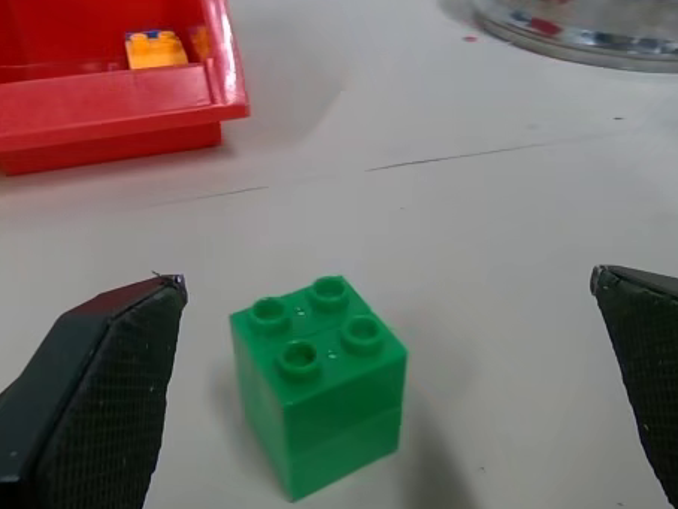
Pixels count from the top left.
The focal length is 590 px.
Find the distance between the small green studded plastic cube at (315, 382) and the camera. Answer in centimetres. Answer in JSON.
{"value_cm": 12.4}
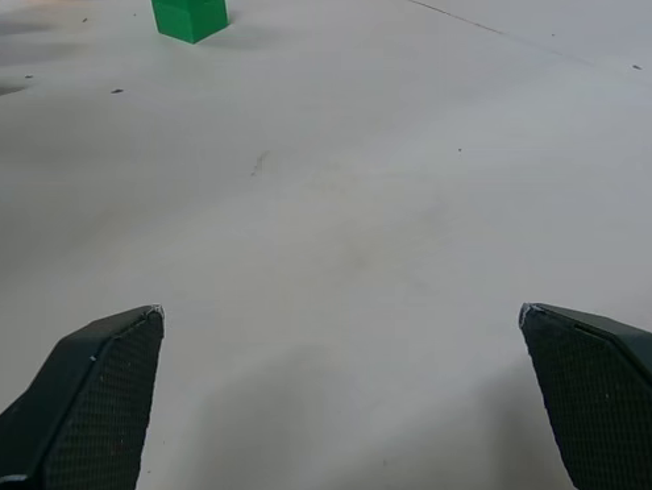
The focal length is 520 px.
Find the distance between the spot at (401, 190) and the camera. Answer in centimetres. Answer in JSON.
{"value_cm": 20.7}
